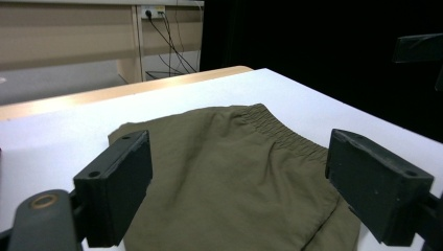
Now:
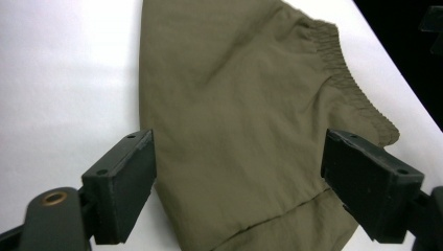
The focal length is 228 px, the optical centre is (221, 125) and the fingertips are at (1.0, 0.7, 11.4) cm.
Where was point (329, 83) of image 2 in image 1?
[275, 147]
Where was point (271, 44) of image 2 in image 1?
[218, 142]
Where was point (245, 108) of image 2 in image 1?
[212, 204]
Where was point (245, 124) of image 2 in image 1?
[217, 219]
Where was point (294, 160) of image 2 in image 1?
[269, 228]
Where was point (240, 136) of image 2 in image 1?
[216, 230]
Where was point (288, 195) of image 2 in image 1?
out of view
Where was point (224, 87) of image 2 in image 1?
[190, 196]
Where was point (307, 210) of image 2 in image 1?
out of view
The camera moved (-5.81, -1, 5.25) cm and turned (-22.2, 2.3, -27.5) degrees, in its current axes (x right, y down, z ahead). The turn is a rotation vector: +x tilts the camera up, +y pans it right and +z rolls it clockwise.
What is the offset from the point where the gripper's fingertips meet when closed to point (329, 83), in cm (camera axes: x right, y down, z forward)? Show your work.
In image 1: (275, 147)
Lens distortion: small
With the camera's turn undone = (275, 147) rotated by (22.2, -2.3, 27.5) degrees = (271, 81)
Disparity in x = 271 - 329 = -58 px
Pixels from centre = 271 - 221 = 50 px
Depth = (focal length · move right - pixels from centre · move ahead) / disparity = (228 · (-5.81) - 50 · 5.25) / (-58) = (-1324.68 - 262.5) / (-58) = -1587.18 / (-58) = 27.4 cm
Right of the camera = (x - centre x) · depth / focal length = (329 - 221) · 27.4 / 228 = 13.0 cm
Down from the camera = (y - centre y) · depth / focal length = (83 - 125) · 27.4 / 228 = -5.0 cm
Offset = (right, down, depth) - fingertips = (13.0, -5.0, 27.4) - (1.0, 0.7, 11.4) = (12.0, -5.7, 16.0) cm
Between the fingers? no
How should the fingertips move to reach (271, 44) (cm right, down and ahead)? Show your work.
In image 1: (218, 142)
Lens distortion: small
With the camera's turn undone = (218, 142) rotated by (22.2, -2.3, 27.5) degrees = (223, 49)
Disparity in x = 223 - 271 = -48 px
Pixels from centre = 223 - 221 = 2 px
Depth = (focal length · move right - pixels from centre · move ahead) / disparity = (228 · (-5.81) - 2 · 5.25) / (-48) = (-1324.68 - 10.5) / (-48) = -1335.18 / (-48) = 27.8 cm
Right of the camera = (x - centre x) · depth / focal length = (271 - 221) · 27.8 / 228 = 6.1 cm
Down from the camera = (y - centre y) · depth / focal length = (44 - 125) · 27.8 / 228 = -9.9 cm
Offset = (right, down, depth) - fingertips = (6.1, -9.9, 27.8) - (1.0, 0.7, 11.4) = (5.1, -10.6, 16.4) cm
Between the fingers? no
